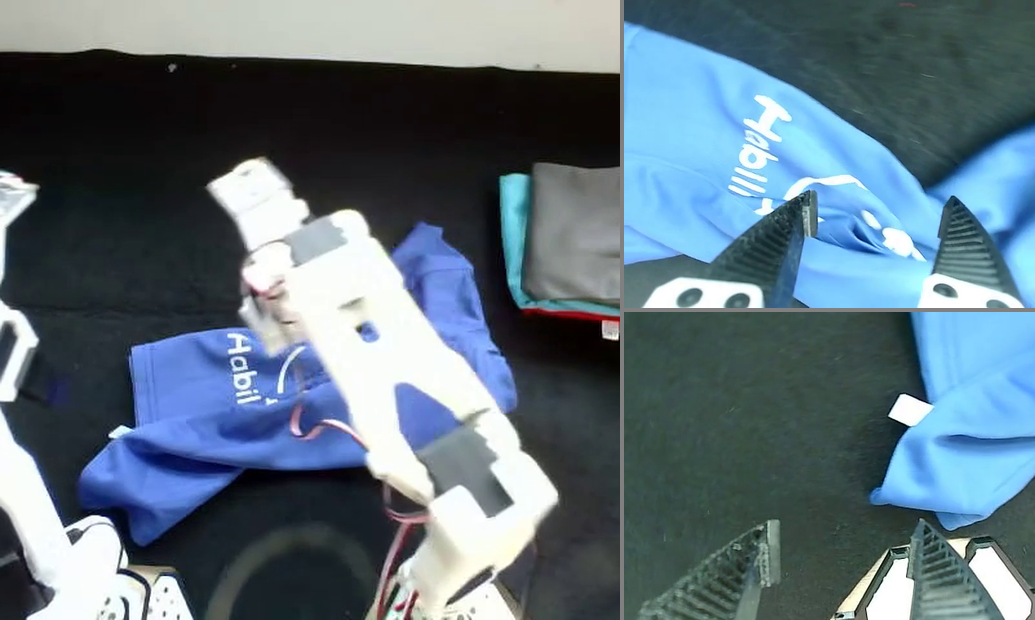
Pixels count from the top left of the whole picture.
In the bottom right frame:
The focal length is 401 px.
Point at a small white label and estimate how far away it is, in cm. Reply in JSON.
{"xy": [902, 409], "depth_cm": 23.3}
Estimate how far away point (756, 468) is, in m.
0.251
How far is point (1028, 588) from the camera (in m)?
0.292
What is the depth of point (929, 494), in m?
0.238
